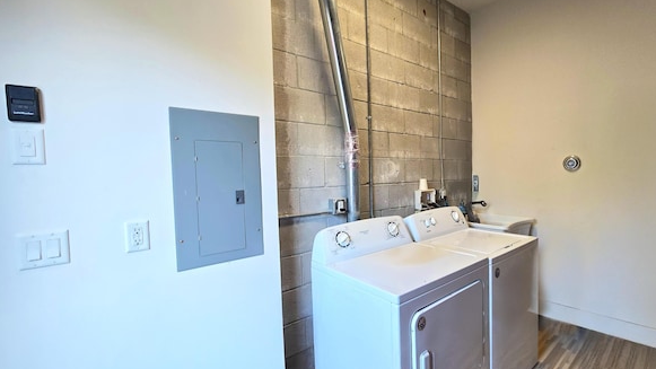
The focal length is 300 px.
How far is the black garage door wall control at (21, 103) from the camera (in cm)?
90.9
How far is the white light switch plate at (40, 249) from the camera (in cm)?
95.4
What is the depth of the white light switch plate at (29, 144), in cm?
92.6
